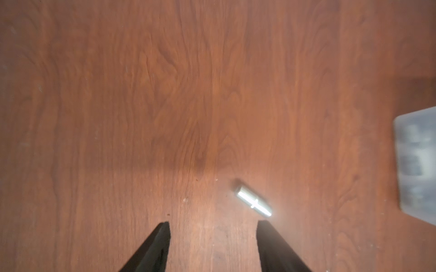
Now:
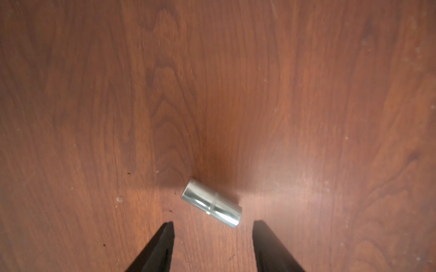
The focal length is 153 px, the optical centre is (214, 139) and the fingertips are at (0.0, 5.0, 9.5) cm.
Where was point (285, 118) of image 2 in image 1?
[293, 152]
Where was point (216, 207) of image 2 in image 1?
[258, 203]
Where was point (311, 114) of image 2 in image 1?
[305, 151]
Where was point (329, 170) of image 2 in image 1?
[317, 183]
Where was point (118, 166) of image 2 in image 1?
[190, 174]
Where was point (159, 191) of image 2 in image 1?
[216, 194]
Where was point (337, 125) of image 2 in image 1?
[318, 158]
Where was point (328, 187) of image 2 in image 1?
[317, 194]
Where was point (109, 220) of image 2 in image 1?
[173, 217]
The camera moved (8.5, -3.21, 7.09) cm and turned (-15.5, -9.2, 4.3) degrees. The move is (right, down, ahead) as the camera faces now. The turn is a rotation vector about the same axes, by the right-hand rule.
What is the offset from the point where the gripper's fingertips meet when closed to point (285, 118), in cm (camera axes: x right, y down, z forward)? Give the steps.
Match in image 1: (293, 152)
Lens distortion: small
Corrected for the turn = (293, 152) rotated by (15.5, 9.2, -4.3) degrees = (329, 102)
Shift in x = 329 − 285 = 44 px
Pixels from centre = 329 − 214 = 115 px
Depth = (focal length × move right − pixels from centre × move ahead) / shift = (153 × 8.5 − 115 × 7.09) / 44 = (1300.5 − 815.35) / 44 = 485.15 / 44 = 11.0 cm
Right of the camera = (x − centre x) × depth / focal length = (285 − 214) × 11.0 / 153 = 5.1 cm
Down from the camera = (y − centre y) × depth / focal length = (118 − 139) × 11.0 / 153 = -1.5 cm
From the fingertips = (right, down, depth) − fingertips = (5.1, -1.5, 11.0) − (0.0, 5.0, 9.5) = (5.1, -6.5, 1.5) cm
Would closing now pinch that exact spot? no
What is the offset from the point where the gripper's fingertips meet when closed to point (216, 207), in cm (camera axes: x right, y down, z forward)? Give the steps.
Match in image 1: (258, 203)
Lens distortion: small
Corrected for the turn = (258, 203) rotated by (15.5, 9.2, -4.3) degrees = (285, 156)
Shift in x = 285 − 216 = 69 px
Pixels from centre = 285 − 214 = 71 px
Depth = (focal length × move right − pixels from centre × move ahead) / shift = (153 × 8.5 − 71 × 7.09) / 69 = (1300.5 − 503.39) / 69 = 797.11 / 69 = 11.6 cm
Right of the camera ≈ 0.1 cm
Down from the camera ≈ 4.8 cm
From the fingertips = (right, down, depth) − fingertips = (0.1, 4.8, 11.6) − (0.0, 5.0, 9.5) = (0.1, -0.2, 2.1) cm
Would closing now pinch that exact spot? no
